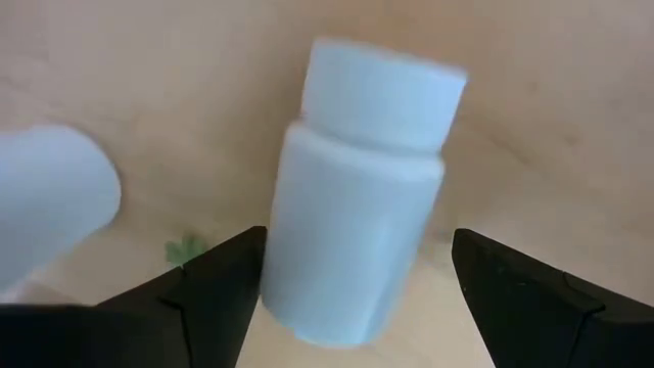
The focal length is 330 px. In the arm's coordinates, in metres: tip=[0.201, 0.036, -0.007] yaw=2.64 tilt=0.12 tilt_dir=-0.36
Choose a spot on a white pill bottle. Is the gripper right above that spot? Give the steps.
White pill bottle: pixel (358, 216)
Where the gripper would land: (360, 245)
Gap right in the picture ≈ 0.000 m
Gap up in the picture ≈ 0.023 m
Picture right, in the arm's axes = (cos(yaw), sin(yaw)) = (cos(2.64), sin(2.64)) = (-0.877, 0.481)
Picture up, in the arm's axes = (-sin(yaw), cos(yaw)) = (-0.481, -0.877)
Move = gap right · picture right + gap up · picture up = 0.000 · (-0.877, 0.481) + 0.023 · (-0.481, -0.877) = (-0.011, -0.020) m
New position = tip + move = (0.201, 0.036) + (-0.011, -0.020) = (0.190, 0.016) m
Distance to move = √((-0.011)² + (-0.020)²) = 0.023 m
Lined up (within 0.02 m)? 0.023 ≥ 0.02, so no
